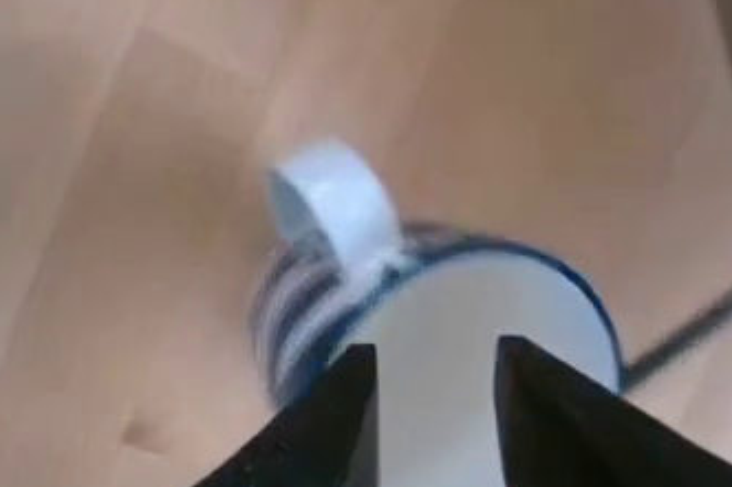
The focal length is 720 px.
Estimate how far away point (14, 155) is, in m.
0.211
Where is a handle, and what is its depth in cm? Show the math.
Location: (327, 188)
Edges: (289, 156), (380, 270)
Size in the image = √((380 − 289)² + (270 − 156)²) = 146 px
Physical size ≈ 3.3 cm
Distance = focal length × physical size ÷ size in the image = 720 × 3.3 ÷ 146 = 16.3 cm
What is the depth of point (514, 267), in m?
0.158
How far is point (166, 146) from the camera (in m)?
0.226
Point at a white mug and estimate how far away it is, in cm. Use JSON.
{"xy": [420, 289], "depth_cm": 15.1}
